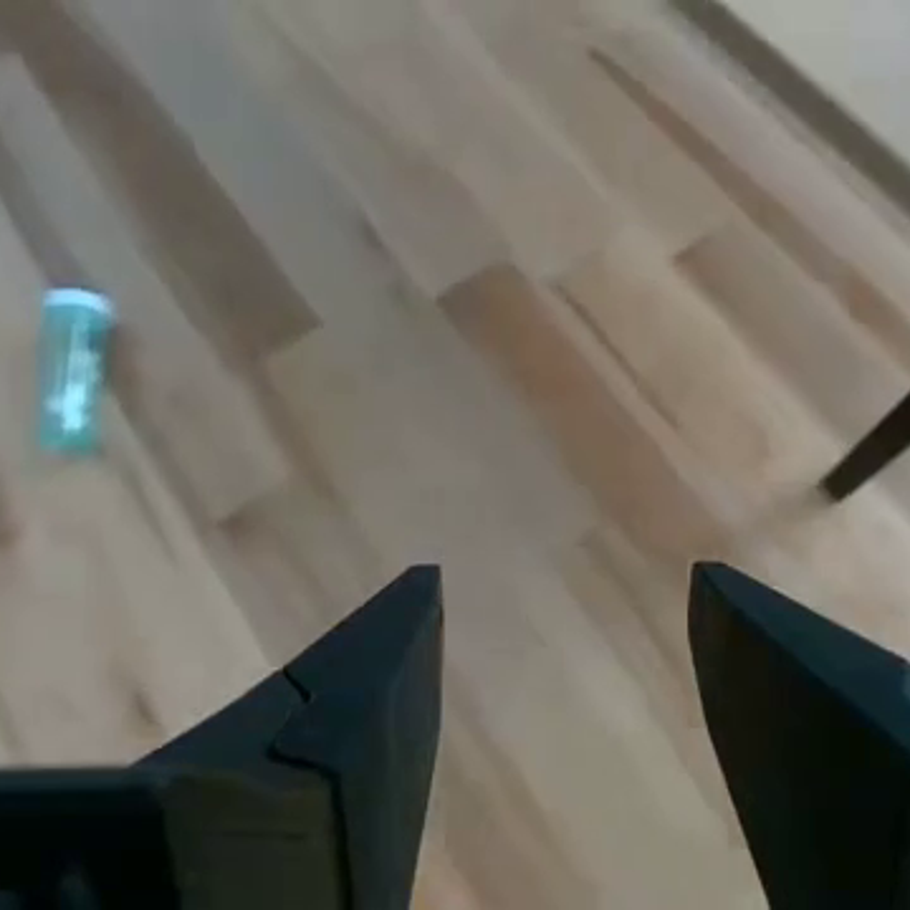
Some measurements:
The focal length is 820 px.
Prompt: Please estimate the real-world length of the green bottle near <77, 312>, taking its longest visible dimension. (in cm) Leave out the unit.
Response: 6.7

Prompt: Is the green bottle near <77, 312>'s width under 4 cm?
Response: Yes

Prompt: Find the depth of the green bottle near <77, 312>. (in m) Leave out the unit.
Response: 0.330

